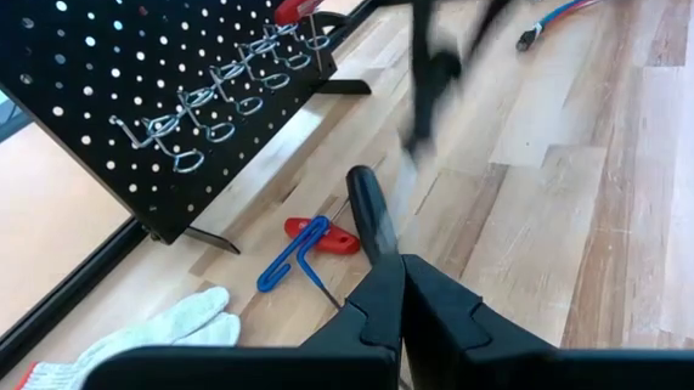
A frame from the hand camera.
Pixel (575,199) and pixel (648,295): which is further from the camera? Pixel (575,199)
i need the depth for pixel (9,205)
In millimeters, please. 605 millimeters
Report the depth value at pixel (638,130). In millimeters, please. 320 millimeters
